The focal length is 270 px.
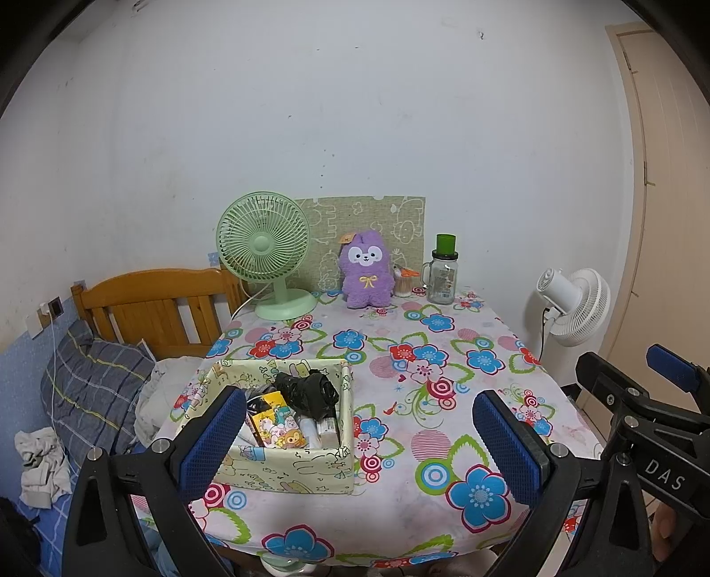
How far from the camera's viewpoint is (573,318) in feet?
2.259

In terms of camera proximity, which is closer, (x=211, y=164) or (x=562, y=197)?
(x=211, y=164)

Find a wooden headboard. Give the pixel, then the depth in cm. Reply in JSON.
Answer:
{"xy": [151, 306], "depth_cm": 80.7}

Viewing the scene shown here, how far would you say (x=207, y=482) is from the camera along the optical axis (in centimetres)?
6.7

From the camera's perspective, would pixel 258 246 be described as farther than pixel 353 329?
No

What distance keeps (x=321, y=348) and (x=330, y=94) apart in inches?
27.14

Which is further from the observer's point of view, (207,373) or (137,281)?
(137,281)

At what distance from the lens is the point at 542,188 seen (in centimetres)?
72.0

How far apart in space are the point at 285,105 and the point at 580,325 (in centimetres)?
110.6

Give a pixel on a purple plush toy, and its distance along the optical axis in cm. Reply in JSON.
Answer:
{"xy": [366, 275], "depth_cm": 70.8}

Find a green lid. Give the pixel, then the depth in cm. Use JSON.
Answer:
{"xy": [446, 244], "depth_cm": 66.8}

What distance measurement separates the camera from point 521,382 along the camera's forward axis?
0.424 m

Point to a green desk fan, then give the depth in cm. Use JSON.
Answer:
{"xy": [266, 253], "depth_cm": 56.4}

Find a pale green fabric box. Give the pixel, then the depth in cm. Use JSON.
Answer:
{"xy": [284, 462], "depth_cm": 23.1}

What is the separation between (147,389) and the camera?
65.3 centimetres

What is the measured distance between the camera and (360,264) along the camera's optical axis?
2.346ft

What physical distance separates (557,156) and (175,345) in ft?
5.225

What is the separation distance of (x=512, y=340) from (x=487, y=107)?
70.6cm

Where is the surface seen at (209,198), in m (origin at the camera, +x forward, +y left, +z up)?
(0.700, 0.454, 0.343)

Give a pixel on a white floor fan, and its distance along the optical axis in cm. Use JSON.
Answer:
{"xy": [573, 306], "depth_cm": 70.0}

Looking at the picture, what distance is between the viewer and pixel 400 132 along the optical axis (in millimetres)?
655

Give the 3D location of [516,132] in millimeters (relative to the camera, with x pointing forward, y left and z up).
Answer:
(637, -517, 577)

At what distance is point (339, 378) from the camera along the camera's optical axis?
36.9 centimetres
